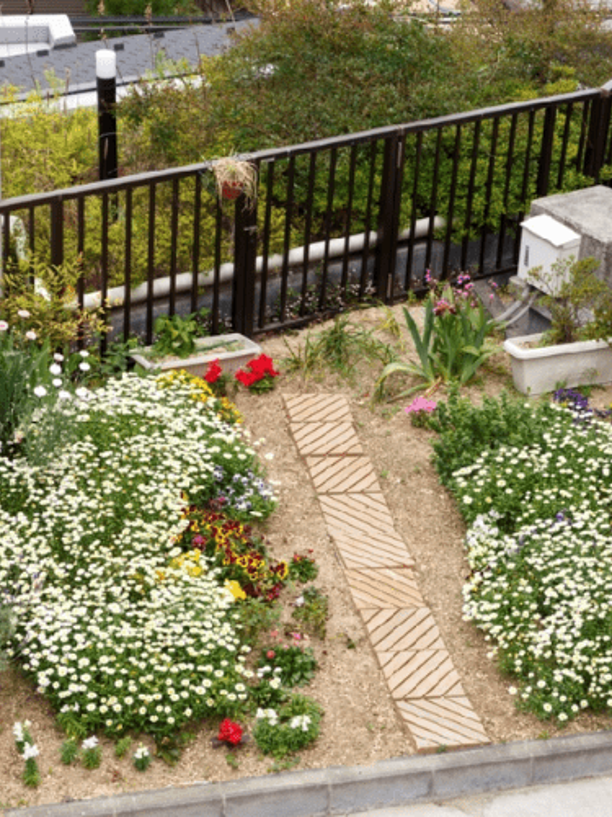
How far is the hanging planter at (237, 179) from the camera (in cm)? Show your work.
Opposite edges: (215, 179), (258, 179)
Real span ≈ 26.2 cm
Span in pixels = 258 - 215 = 43 px
Focal length ≈ 1510 px
Depth = focal length · real span / span in pixels = 1510 · 26.2 / 43 = 920.0 cm
